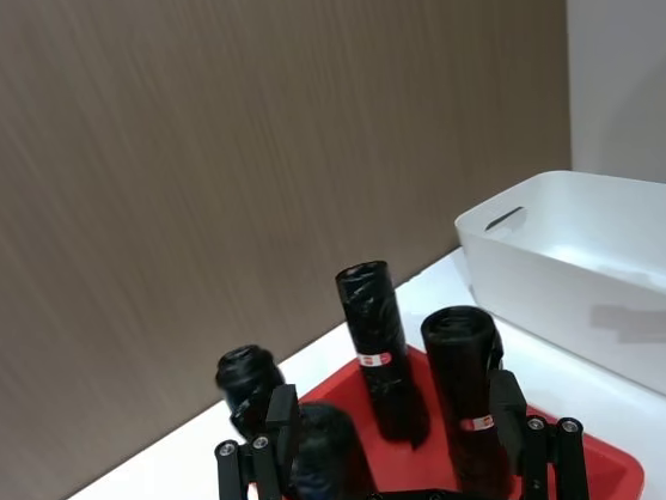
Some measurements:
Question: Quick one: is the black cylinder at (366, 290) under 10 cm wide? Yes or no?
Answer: Yes.

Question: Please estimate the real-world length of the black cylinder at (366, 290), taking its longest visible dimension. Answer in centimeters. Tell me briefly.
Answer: Roughly 16.4 cm.

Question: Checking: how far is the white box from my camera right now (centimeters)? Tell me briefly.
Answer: Somewhere near 37.6 cm.

